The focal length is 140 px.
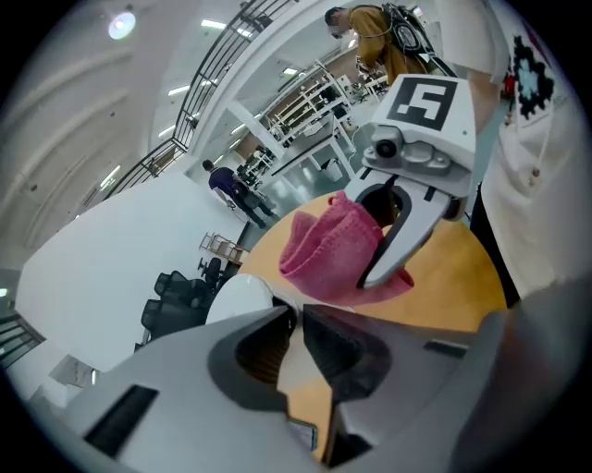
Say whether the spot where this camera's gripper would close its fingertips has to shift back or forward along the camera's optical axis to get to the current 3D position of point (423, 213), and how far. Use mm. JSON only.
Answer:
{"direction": "back", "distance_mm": 21}

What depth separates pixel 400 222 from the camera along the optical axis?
0.328 feet

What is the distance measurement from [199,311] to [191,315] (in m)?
0.11

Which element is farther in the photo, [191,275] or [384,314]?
[191,275]

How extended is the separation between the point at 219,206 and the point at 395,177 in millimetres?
3490

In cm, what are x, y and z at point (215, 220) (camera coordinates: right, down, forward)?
(-173.4, -38.4, 283.8)

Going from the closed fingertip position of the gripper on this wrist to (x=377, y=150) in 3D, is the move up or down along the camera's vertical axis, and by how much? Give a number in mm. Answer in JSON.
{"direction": "up", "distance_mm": 134}

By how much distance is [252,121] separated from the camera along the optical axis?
2.84 metres

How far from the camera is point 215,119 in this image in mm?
2908

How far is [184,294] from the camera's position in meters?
1.52

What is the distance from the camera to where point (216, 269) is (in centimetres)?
219.8

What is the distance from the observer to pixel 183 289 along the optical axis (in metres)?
1.58

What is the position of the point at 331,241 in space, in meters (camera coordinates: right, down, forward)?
(0.025, 0.003, 0.094)

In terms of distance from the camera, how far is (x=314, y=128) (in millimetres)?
1351

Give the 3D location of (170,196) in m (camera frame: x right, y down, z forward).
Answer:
(-2.428, -0.814, 2.151)

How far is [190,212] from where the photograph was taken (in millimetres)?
2422

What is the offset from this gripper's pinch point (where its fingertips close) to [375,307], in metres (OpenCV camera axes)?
(0.166, 0.098, 0.151)

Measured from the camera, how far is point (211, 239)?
2448 millimetres

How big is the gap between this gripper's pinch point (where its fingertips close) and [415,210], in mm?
120

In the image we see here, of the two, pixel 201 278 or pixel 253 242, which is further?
pixel 253 242

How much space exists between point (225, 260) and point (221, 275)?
1.513ft

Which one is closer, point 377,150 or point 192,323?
point 377,150

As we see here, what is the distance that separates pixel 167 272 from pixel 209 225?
48.43 inches

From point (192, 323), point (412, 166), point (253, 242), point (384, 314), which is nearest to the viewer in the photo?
point (412, 166)

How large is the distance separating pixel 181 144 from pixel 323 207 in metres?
6.14

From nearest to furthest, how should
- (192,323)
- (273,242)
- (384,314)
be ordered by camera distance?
(384,314)
(273,242)
(192,323)
